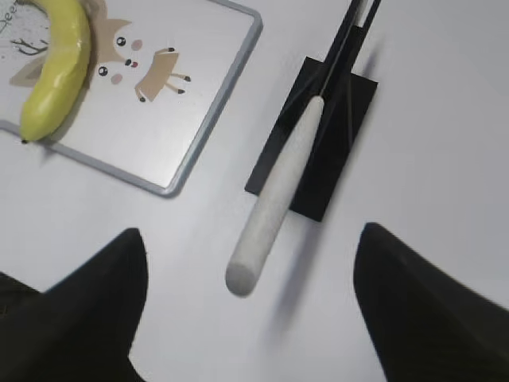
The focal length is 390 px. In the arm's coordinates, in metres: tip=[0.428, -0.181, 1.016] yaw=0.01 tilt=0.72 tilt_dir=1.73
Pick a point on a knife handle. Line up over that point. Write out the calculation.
Knife handle: pixel (274, 200)
Spot straight below the gripper: (280, 278)
Offset right in the image ≈ 0.003 m
Offset up in the image ≈ 0.038 m
Image right, in the arm's axes = (cos(yaw), sin(yaw)) = (cos(0.01), sin(0.01)) = (1.000, 0.010)
Image up, in the arm's axes = (-sin(yaw), cos(yaw)) = (-0.010, 1.000)
Move = offset right × image right + offset up × image up = 0.003 × (1.000, 0.010) + 0.038 × (-0.010, 1.000) = (0.003, 0.038) m
New position = tip + move = (0.428, -0.181) + (0.003, 0.038) = (0.431, -0.143) m
Length of the move = √(0.003² + 0.038²) = 0.038 m
Lined up before moving (within 0.02 m)? 0.038 ≥ 0.02, so no
